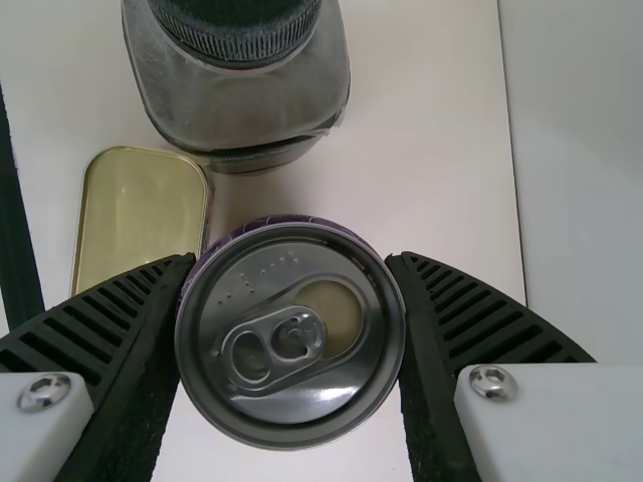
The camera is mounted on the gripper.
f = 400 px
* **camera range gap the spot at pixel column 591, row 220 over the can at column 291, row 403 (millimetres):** 125
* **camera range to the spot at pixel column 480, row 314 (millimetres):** 88
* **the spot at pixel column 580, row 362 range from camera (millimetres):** 73
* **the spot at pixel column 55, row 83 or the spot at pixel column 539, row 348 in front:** spot at pixel column 539, row 348
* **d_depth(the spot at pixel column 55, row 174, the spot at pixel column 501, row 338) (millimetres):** 139
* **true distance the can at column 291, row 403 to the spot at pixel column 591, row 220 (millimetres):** 206
